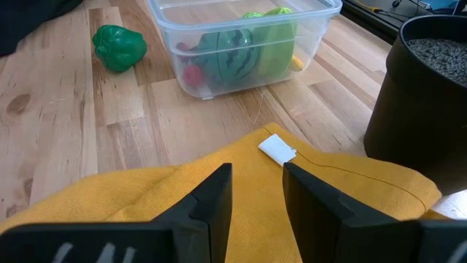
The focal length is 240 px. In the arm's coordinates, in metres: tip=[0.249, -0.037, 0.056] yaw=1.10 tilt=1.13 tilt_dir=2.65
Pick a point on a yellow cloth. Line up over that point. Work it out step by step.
Yellow cloth: pixel (241, 197)
Where the gripper would land: (249, 230)
Gap right in the image ≈ -0.005 m
Gap up in the image ≈ 0.022 m
Image right, in the arm's axes = (cos(yaw), sin(yaw)) = (cos(1.10), sin(1.10)) = (0.454, 0.891)
Image up, in the arm's axes = (-sin(yaw), cos(yaw)) = (-0.891, 0.454)
Move = gap right × image right + gap up × image up = -0.005 × (0.454, 0.891) + 0.022 × (-0.891, 0.454) = (-0.022, 0.006) m
New position = tip + move = (0.249, -0.037) + (-0.022, 0.006) = (0.227, -0.031) m
Distance to move = √((-0.022)² + 0.006²) = 0.023 m
Lined up before the move (within 0.02 m)? 0.023 ≥ 0.02, so no
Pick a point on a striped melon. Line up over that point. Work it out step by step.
Striped melon: pixel (230, 65)
Where the gripper would land: (249, 230)
Gap right in the image ≈ -0.016 m
Gap up in the image ≈ 0.139 m
Image right, in the arm's axes = (cos(yaw), sin(yaw)) = (cos(1.10), sin(1.10)) = (0.454, 0.891)
Image up, in the arm's axes = (-sin(yaw), cos(yaw)) = (-0.891, 0.454)
Move = gap right × image right + gap up × image up = -0.016 × (0.454, 0.891) + 0.139 × (-0.891, 0.454) = (-0.131, 0.049) m
New position = tip + move = (0.249, -0.037) + (-0.131, 0.049) = (0.118, 0.012) m
Distance to move = √((-0.131)² + 0.049²) = 0.140 m
Lined up before the move (within 0.02 m)? 0.140 ≥ 0.02, so no
